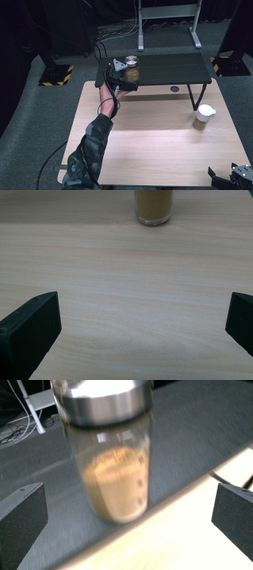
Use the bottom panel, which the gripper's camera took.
Question: Estimate the distance between the camera and the spot at pixel (169,548). Tell me briefly.
Answer: Around 13.0 inches.

Question: how far between the spot at pixel (201,518) and the spot at pixel (182,518)
Tell me briefly.
Answer: About 1.5 inches.

Question: Please determine how far apart the spot at pixel (169,548) and the spot at pixel (211,539) are. Tell me briefly.
Answer: About 3.3 inches, straight-line.

Question: Tell me the distance from the camera to the spot at pixel (97,557). Tell me briefly.
Answer: About 12.6 inches.

Question: Would you say the spot at pixel (182,518) sits under 28 inches away from the camera? Write 1 for yes and 0 for no.
Answer: 1

